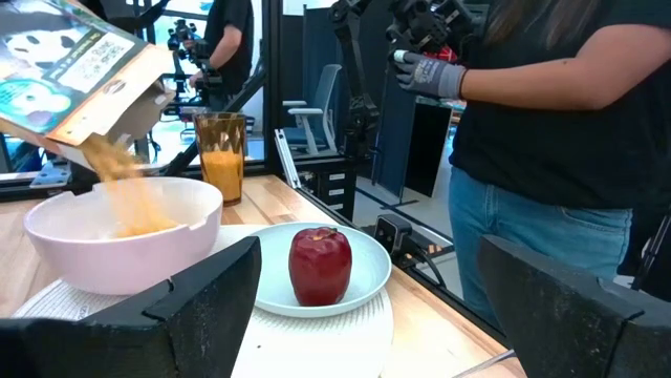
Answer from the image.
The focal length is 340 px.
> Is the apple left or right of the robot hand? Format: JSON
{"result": "left"}
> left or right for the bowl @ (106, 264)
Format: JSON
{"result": "left"}
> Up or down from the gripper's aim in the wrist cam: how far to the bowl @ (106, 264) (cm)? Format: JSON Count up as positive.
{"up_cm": -11.0}
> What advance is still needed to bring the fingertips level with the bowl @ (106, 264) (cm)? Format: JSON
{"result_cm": 16.9}
